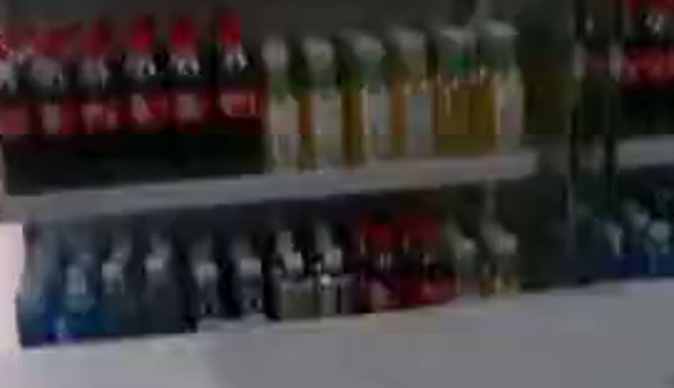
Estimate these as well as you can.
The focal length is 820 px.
Camera-to-shelves at (267, 53) range? A rough figure will do. Don't use digits. One hundred thirty centimetres
Estimate depth: point (361, 85). A rough figure will do. Don't use digits. One hundred thirty-two centimetres
Tell me how far into the scene point (630, 240) sits, measured from the camera. A rough figure will do. Don't use digits. One hundred forty-five centimetres
Checking: how far is point (138, 123) from my camera right now? A rough figure will do. Don't use digits. One hundred twenty-six centimetres
What distance separates point (411, 222) from the camera? A rough figure will do. Don't use digits. One hundred forty-three centimetres
For this image, determine the depth of point (511, 307). A rough figure will do. Don't use digits. Fifty-nine centimetres
Given point (354, 113) and point (38, 230), return the one farther from the camera. Point (38, 230)
Next, the distance between the shelves at (267, 53) and point (354, 113). A rough figure will do. Don't use digits. Seventeen centimetres
